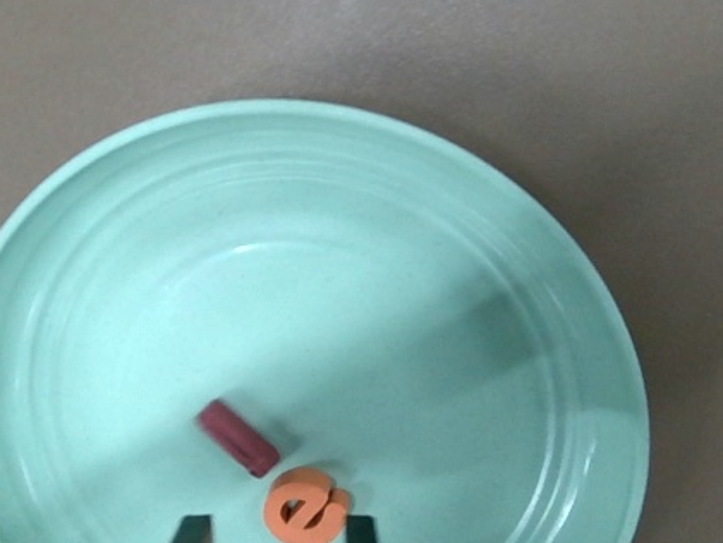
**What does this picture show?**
The picture shows a pale turquoise plate holding a small dark red object and an orange letter-shaped piece, with the tips of a gripper visible at the bottom edge.

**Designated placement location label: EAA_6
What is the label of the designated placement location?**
EAA_6

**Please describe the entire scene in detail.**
A round, pale turquoise plate with a raised rim rests on a plain grey-brown surface and extends beyond the edges of the picture. Towards the bottom of the picture, a dark red, roughly cylindrical object and an orange piece shaped like a lowercase letter "e" lie on the plate. The dark tips of two gripper fingers are visible at the bottom edge.

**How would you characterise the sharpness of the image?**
The image is somewhat soft and slightly blurred.

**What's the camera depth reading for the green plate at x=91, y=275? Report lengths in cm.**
19.1 cm

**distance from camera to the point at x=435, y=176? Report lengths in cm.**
16.7 cm

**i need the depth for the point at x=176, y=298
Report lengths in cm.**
19.4 cm

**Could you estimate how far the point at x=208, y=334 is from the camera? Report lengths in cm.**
19.6 cm

